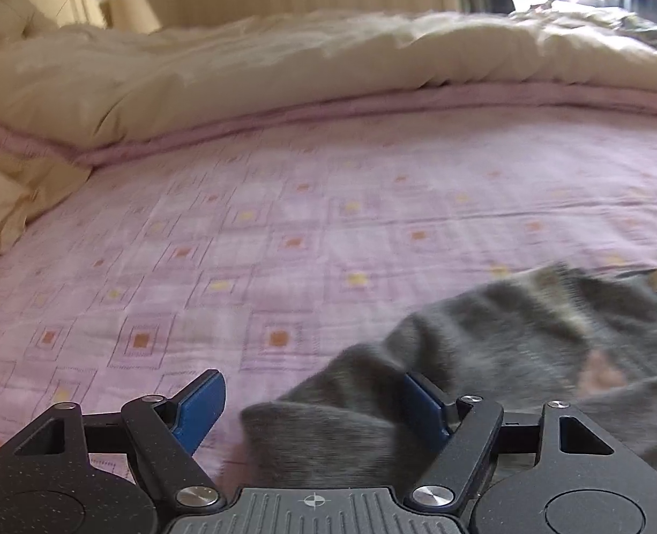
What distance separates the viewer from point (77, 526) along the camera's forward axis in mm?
43

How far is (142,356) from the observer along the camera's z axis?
18.6 centimetres

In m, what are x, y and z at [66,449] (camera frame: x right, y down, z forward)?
(-0.054, 0.037, 0.063)

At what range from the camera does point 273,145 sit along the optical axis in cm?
40.7

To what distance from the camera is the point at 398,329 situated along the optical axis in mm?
162

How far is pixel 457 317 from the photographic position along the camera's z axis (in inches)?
6.68

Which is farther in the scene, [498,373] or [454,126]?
[454,126]

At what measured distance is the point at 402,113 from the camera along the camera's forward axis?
1.458 ft

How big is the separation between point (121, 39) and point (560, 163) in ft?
2.727

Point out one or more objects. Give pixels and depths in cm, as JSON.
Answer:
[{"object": "sweater", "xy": [560, 353], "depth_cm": 14.6}, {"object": "cream duvet", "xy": [319, 69], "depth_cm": 43.2}]

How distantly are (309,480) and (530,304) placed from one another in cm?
12.8

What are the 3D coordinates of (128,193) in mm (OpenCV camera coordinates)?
(-209, -79, 377)

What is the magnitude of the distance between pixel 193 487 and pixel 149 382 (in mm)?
129

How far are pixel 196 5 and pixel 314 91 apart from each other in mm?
1952

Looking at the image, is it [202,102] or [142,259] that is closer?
[142,259]

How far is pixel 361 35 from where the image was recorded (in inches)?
17.66

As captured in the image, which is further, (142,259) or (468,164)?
(468,164)

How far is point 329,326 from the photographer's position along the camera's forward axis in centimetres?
19.1
